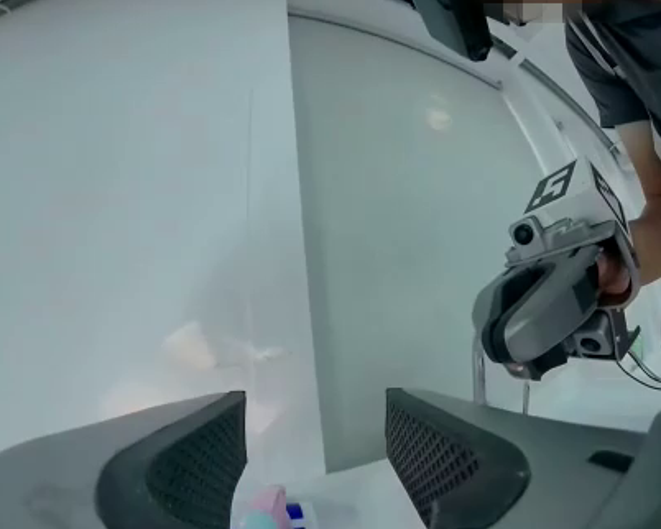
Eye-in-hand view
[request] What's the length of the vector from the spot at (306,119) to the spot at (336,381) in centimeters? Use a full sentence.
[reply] The spot at (306,119) and the spot at (336,381) are 74.4 centimetres apart.
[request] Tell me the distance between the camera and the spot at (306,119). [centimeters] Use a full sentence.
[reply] The z-distance from the camera to the spot at (306,119) is 71.0 centimetres.
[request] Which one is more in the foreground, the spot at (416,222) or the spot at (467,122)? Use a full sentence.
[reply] Of the spot at (416,222) and the spot at (467,122), nearest the camera position is the spot at (416,222).
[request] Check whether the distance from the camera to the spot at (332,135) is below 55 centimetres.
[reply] No.
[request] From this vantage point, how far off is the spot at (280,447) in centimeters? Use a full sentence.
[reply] Seen from the camera, the spot at (280,447) lies at a depth of 29.8 centimetres.
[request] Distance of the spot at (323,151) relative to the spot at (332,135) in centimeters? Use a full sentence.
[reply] As the crow flies, the spot at (332,135) to the spot at (323,151) is 8.2 centimetres.
